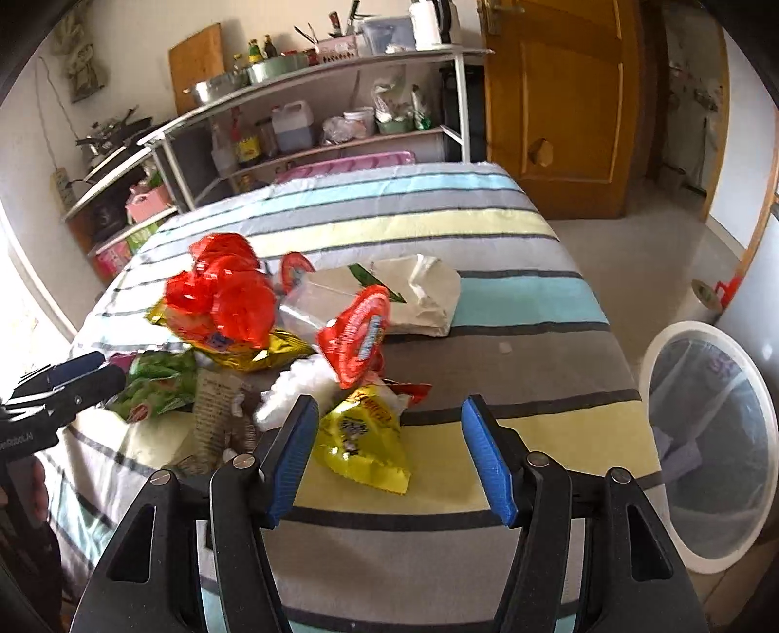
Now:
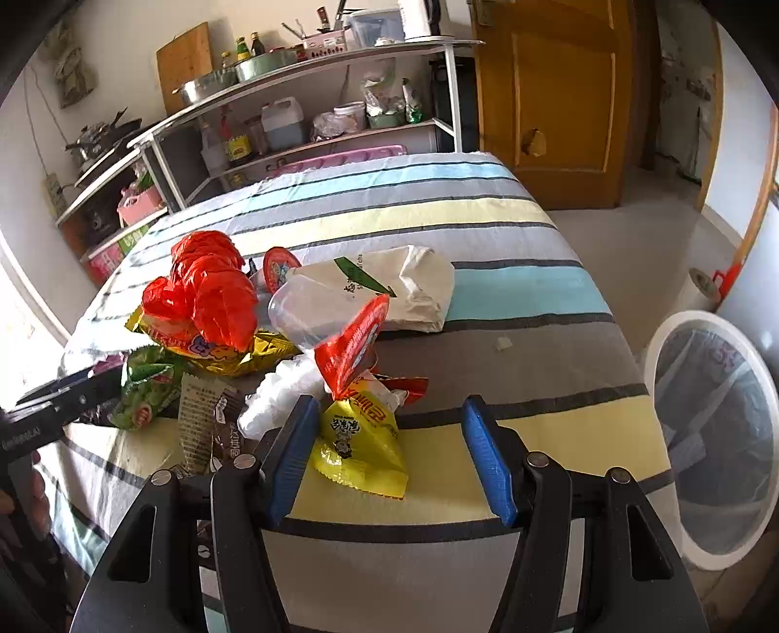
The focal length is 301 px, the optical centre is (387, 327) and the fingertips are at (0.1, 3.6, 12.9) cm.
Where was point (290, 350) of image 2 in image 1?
[304, 349]
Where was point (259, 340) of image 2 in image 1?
[275, 338]
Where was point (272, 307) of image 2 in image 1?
[285, 309]
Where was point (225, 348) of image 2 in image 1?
[242, 345]
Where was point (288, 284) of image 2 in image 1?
[302, 287]
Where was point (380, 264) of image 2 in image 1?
[391, 271]
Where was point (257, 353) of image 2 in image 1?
[272, 351]
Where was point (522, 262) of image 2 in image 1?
[524, 272]
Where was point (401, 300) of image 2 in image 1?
[411, 306]
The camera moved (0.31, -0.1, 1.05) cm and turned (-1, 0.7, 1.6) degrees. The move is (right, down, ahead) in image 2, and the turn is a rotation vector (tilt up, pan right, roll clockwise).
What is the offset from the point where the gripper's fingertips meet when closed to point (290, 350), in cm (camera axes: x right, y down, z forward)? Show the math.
Same point in image 1: (304, 349)
Lens distortion: too large to triangulate
Estimated depth: about 15.2 cm
Right of the camera: about -5.1 cm
Down from the camera: about 1.2 cm
Offset = (right, down, depth) - fingertips = (-5.1, 1.2, 15.2) - (0.1, 3.6, 12.9) = (-5.2, -2.4, 2.3) cm
Between the fingers? no
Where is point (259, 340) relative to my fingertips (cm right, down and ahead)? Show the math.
Same point in image 1: (275, 338)
Lens distortion: too large to triangulate
Estimated depth: about 15.1 cm
Right of the camera: about -6.9 cm
Down from the camera: about 0.7 cm
Offset = (right, down, depth) - fingertips = (-6.9, 0.7, 15.1) - (0.1, 3.6, 12.9) = (-7.0, -2.9, 2.2) cm
Between the fingers? no
